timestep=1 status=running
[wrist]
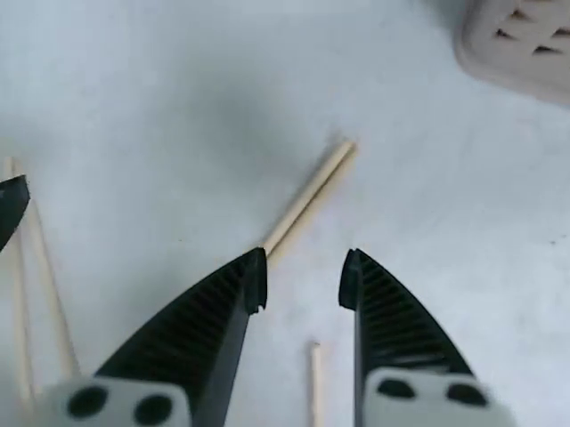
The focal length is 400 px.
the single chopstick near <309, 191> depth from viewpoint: 19.7 centimeters
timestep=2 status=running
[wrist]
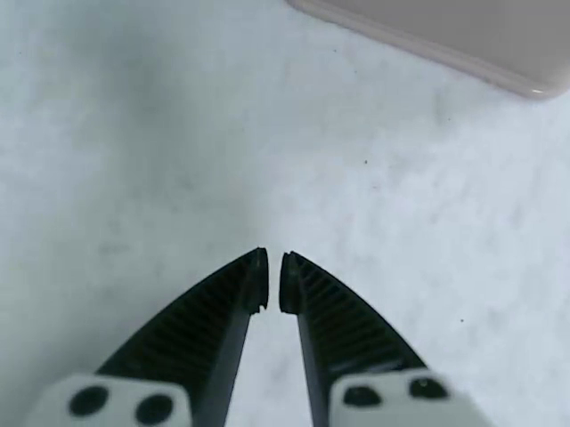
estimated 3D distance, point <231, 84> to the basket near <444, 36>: 9.7 centimeters
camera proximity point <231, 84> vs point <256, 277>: point <256, 277>
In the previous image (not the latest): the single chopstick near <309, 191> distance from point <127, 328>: 12.2 centimeters
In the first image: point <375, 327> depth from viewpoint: 9.6 centimeters
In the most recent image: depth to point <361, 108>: 18.6 centimeters
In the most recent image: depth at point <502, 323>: 16.8 centimeters
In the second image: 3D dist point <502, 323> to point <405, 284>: 4.1 centimeters
